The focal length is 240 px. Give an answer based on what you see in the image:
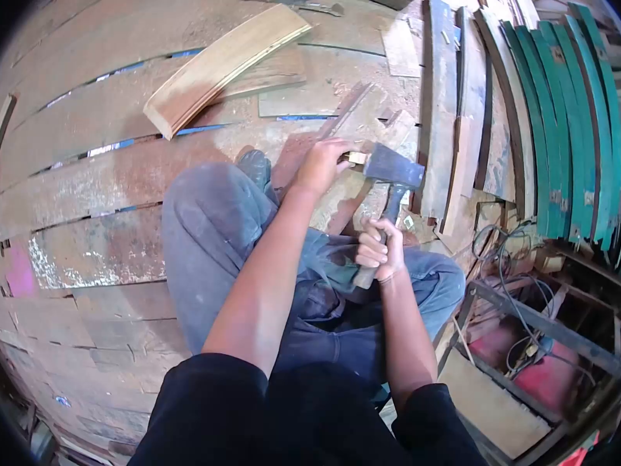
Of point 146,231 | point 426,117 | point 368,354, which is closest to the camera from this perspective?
point 368,354

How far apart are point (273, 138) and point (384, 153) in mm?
226

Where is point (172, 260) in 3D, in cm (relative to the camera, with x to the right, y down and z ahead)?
(-17.3, 3.5, 26.2)

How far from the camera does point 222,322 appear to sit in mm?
205

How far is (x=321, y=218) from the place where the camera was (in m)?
0.478

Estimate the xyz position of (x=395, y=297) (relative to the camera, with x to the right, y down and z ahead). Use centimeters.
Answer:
(14.4, 11.0, 37.7)

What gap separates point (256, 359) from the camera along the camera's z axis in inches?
7.54

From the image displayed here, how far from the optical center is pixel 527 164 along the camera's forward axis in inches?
20.00

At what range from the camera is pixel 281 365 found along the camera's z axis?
0.310 metres

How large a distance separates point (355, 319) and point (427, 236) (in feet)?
1.119

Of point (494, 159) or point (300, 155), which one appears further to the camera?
point (494, 159)

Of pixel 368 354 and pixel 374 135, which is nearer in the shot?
pixel 368 354

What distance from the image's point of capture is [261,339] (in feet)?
0.697

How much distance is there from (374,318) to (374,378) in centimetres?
14.2

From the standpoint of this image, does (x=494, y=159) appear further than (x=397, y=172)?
Yes

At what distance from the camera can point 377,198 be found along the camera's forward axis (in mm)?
560

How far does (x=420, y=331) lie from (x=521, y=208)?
2.134 feet

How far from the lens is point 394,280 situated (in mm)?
391

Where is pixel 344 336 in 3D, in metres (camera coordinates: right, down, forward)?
(0.059, 0.185, 0.392)

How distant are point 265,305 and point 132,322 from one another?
53.3 cm

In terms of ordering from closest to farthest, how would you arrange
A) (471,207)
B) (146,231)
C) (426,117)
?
(146,231), (426,117), (471,207)

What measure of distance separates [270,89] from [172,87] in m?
0.206

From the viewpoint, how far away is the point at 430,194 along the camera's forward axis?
54.7 cm
